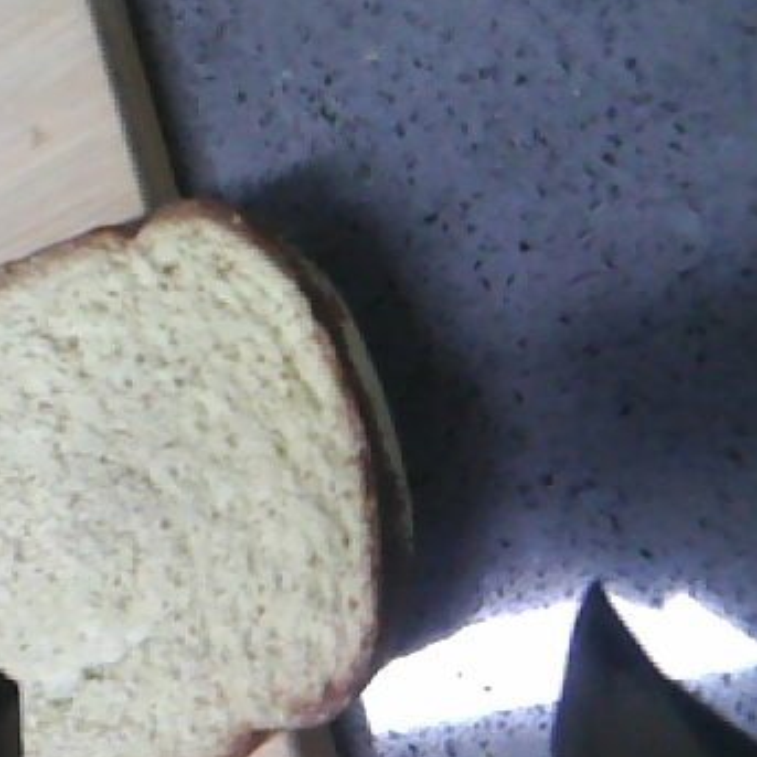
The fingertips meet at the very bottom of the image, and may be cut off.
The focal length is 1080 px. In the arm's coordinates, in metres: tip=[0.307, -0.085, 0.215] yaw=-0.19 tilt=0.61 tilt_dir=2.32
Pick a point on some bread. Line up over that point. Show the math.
Bread: pixel (104, 477)
Where the gripper would land: (558, 576)
Gap right in the image ~ -0.081 m
Gap up in the image ~ 0.021 m
Image right, in the arm's axes = (cos(yaw), sin(yaw)) = (cos(-0.19), sin(-0.19)) = (0.982, -0.189)
Image up, in the arm's axes = (-sin(yaw), cos(yaw)) = (0.189, 0.982)
Move = gap right * image right + gap up * image up = -0.081 * (0.982, -0.189) + 0.021 * (0.189, 0.982) = (-0.076, 0.036) m
Goal = tip + move = (0.307, -0.085) + (-0.076, 0.036) = (0.231, -0.049) m
Distance to move = sqrt((-0.076)**2 + 0.036**2) = 0.084 m
Lined up already (within 0.02 m)? 0.084 >= 0.02, so no
